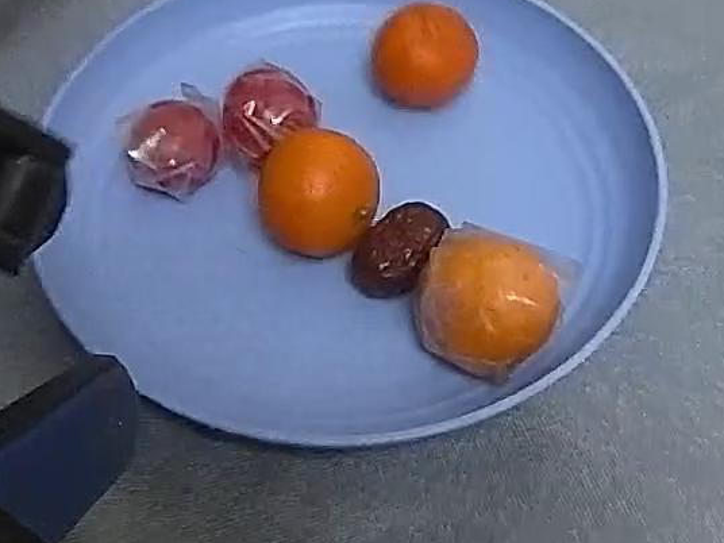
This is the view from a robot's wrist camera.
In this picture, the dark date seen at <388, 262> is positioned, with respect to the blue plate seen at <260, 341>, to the right.
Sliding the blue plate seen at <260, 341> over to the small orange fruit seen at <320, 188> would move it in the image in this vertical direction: up.
